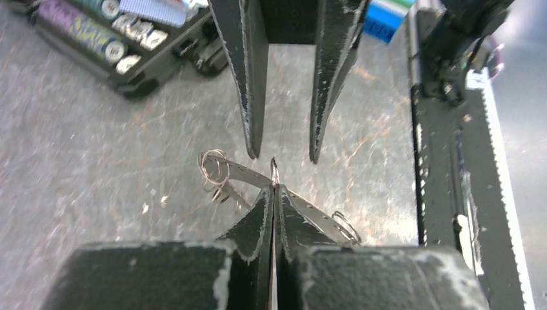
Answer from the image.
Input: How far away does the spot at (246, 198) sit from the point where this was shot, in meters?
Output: about 0.363 m
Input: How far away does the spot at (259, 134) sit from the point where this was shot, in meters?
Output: about 0.154 m
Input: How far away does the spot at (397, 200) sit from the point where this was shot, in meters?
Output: about 0.374 m
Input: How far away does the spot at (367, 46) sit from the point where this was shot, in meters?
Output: about 0.482 m
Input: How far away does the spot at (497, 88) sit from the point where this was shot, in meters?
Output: about 0.459 m
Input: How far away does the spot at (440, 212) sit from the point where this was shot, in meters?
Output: about 0.370 m
